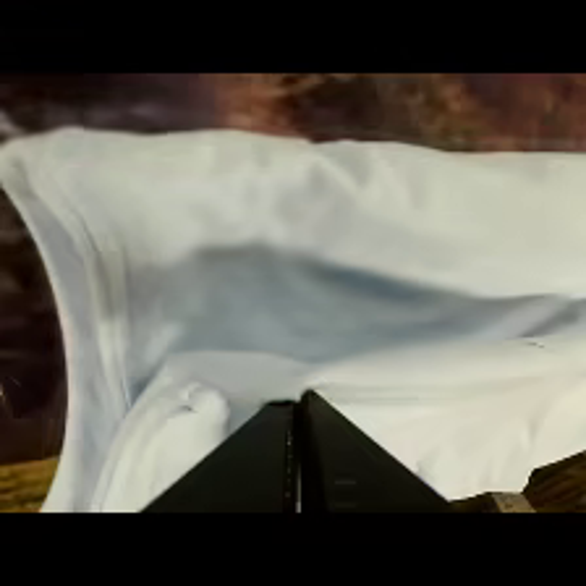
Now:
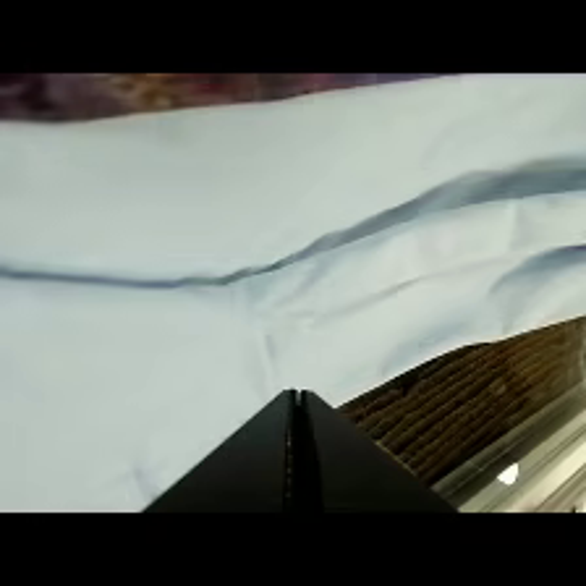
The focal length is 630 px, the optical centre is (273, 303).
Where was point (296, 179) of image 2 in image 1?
out of view
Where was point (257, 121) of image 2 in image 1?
out of view
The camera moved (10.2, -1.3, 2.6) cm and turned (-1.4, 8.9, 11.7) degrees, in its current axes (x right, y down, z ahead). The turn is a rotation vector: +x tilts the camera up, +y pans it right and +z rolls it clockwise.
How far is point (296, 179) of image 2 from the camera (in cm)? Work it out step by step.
In image 1: out of view, so can't triangulate
Depth by eye ≈ 31.6 cm
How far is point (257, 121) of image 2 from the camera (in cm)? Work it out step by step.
In image 1: out of view, so can't triangulate
Depth by eye ≈ 28.9 cm
